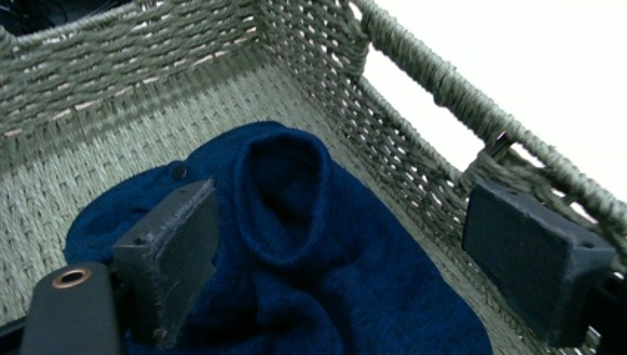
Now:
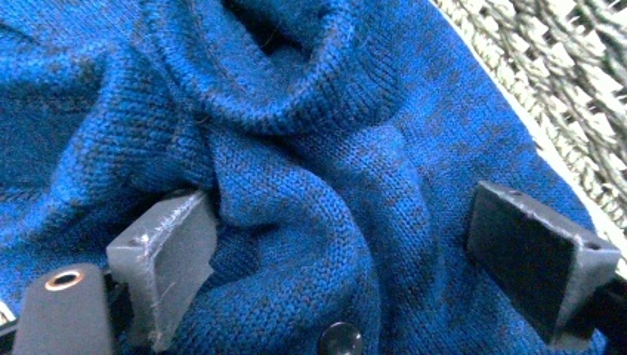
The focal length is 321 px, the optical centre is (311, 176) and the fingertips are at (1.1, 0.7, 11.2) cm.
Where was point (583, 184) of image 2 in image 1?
[487, 301]
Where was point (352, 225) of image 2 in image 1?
[327, 320]
